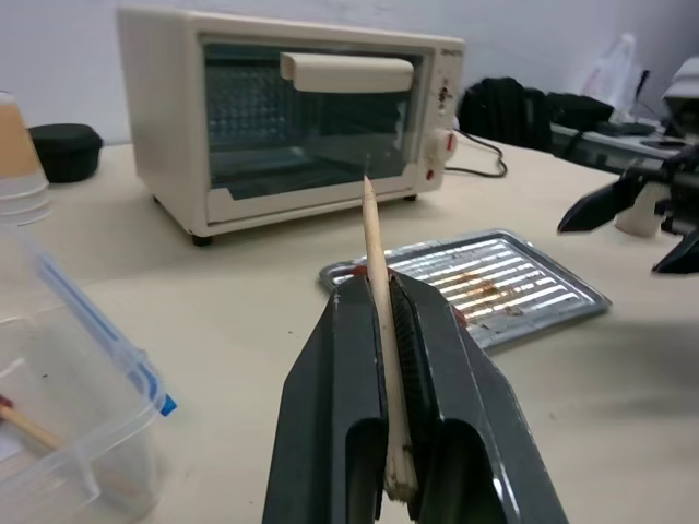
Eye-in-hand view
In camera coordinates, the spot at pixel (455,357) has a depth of 7 cm.
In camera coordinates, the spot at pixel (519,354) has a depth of 31 cm.
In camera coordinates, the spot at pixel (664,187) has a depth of 30 cm.
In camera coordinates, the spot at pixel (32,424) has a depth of 23 cm.
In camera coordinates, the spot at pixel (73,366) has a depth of 27 cm.
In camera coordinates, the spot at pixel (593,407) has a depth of 27 cm.
